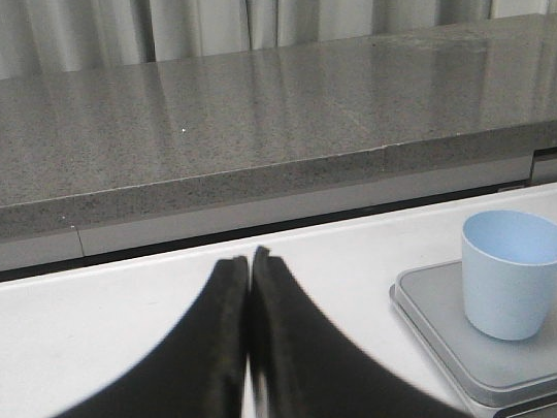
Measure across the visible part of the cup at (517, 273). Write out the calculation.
Real size ≈ 10.2 cm
Edge pixels: (517, 211), (517, 341)
Size in pixels = 341 - 211 = 130 px
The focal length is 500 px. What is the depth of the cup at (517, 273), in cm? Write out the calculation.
Distance from the camera = focal length · real size / size in pixels = 500 · 10.2 / 130 = 39.2 cm
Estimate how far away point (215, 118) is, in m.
0.762
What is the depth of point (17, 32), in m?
1.054
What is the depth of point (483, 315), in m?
0.406
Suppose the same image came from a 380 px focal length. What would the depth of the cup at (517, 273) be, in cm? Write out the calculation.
Distance from the camera = focal length · real size / size in pixels = 380 · 10.2 / 130 = 29.8 cm
